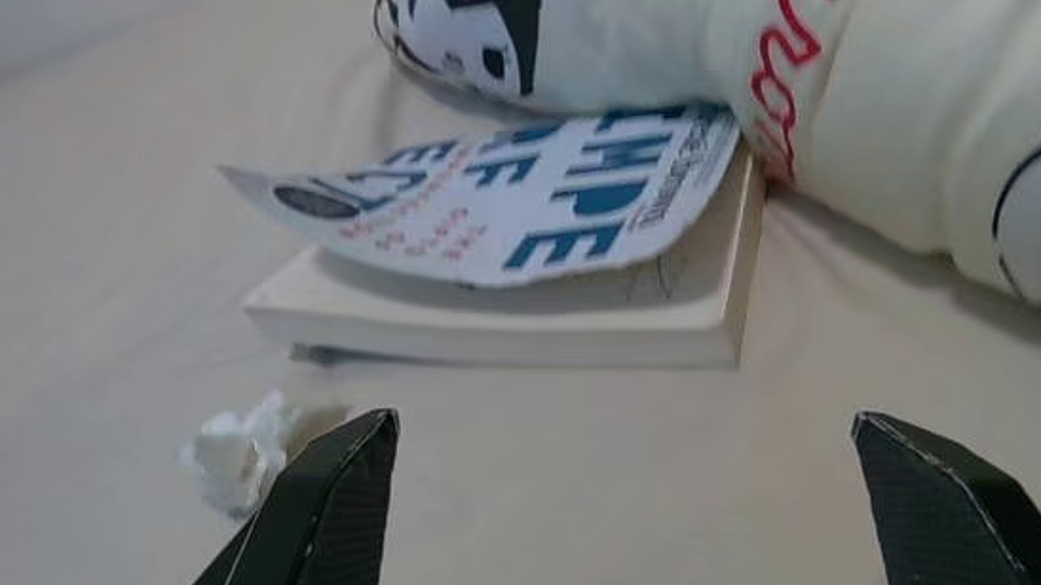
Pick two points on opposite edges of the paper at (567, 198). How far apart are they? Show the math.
Real span ~ 15.8 cm
Endpoints: (309, 237), (722, 175)
Apparent span = sqrt((722 - 309)**2 + (237 - 175)**2) = 418 px
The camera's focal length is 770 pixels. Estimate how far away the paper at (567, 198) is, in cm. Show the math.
Distance = focal length * real span / apparent span = 770 * 15.8 / 418 = 29.1 cm
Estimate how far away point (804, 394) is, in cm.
23.0
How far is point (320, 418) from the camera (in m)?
0.30
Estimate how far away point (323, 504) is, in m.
0.08
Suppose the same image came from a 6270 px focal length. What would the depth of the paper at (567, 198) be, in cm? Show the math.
Distance = focal length * real span / apparent span = 6270 * 15.8 / 418 = 237.0 cm
